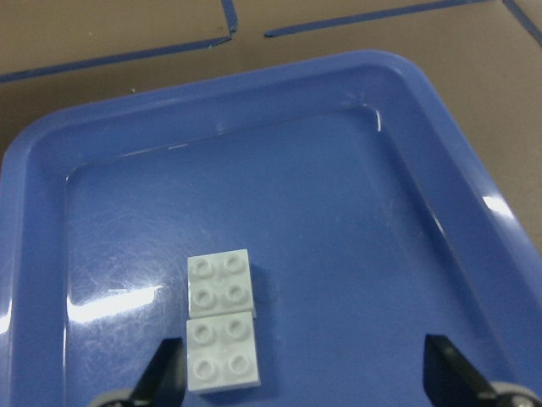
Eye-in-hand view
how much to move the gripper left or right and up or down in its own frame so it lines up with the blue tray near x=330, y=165 0.026 m to the right, then 0.074 m up.
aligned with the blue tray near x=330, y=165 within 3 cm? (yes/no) No.
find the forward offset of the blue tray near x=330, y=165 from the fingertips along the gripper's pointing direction Around 0.104 m.
